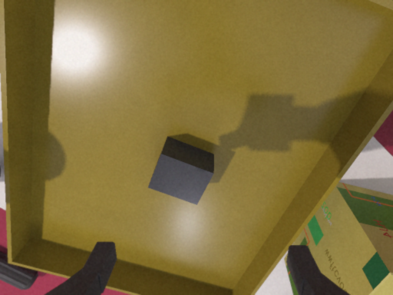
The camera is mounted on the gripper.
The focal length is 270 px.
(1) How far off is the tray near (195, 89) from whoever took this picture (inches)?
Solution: It's about 7.7 inches away.
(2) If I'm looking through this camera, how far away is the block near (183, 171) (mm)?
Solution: I'd say 197 millimetres.
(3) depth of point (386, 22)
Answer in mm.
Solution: It's roughly 167 millimetres from the lens.
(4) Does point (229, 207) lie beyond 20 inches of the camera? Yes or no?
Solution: No
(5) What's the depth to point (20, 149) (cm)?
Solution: I'd say 21.1 centimetres.
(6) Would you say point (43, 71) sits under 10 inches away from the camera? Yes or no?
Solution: Yes
